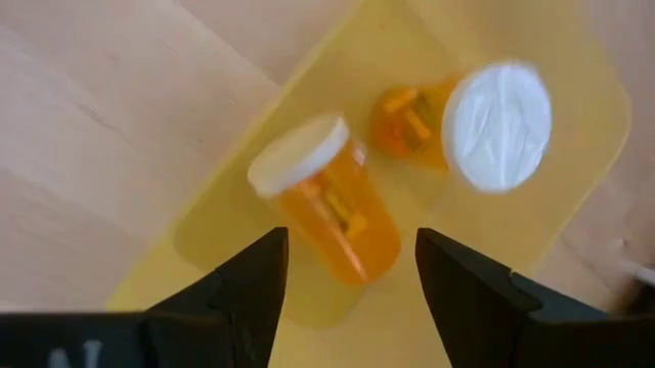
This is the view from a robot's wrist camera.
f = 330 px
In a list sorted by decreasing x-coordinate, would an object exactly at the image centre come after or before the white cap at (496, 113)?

after

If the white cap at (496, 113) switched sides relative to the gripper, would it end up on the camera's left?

yes

